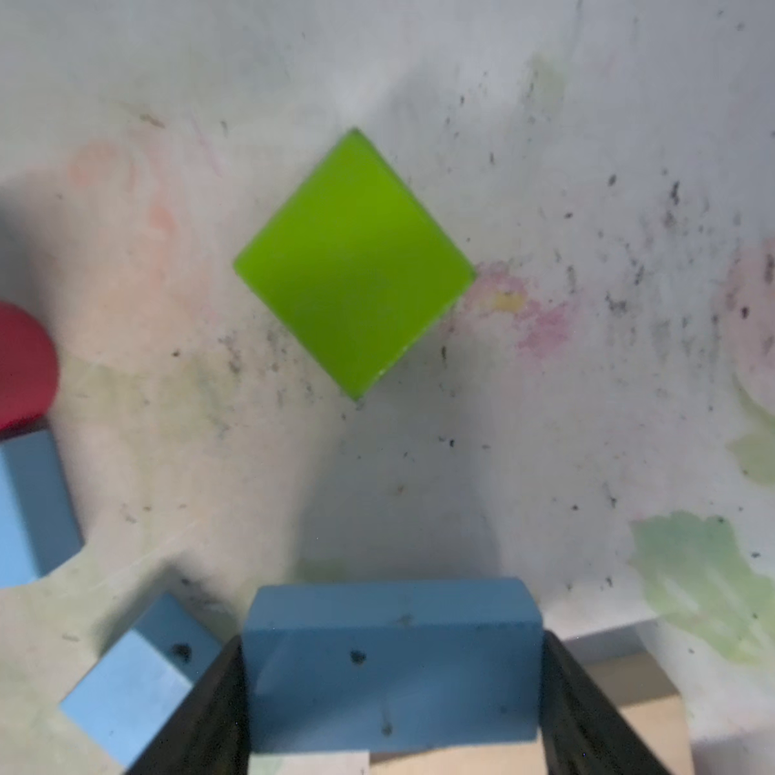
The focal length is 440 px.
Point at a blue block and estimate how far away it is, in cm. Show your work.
Location: (387, 668)
Edge pixels: (245, 671), (540, 662)
Apparent size = √((540 - 245)² + (671 - 662)²) = 295 px
True size ≈ 5.9 cm
Distance from the camera = focal length · true size / apparent size = 440 · 5.9 / 295 = 8.8 cm
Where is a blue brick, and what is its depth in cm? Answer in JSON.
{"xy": [121, 703], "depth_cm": 10.3}
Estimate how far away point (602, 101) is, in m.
0.10
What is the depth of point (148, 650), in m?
0.10
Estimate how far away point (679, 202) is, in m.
0.10
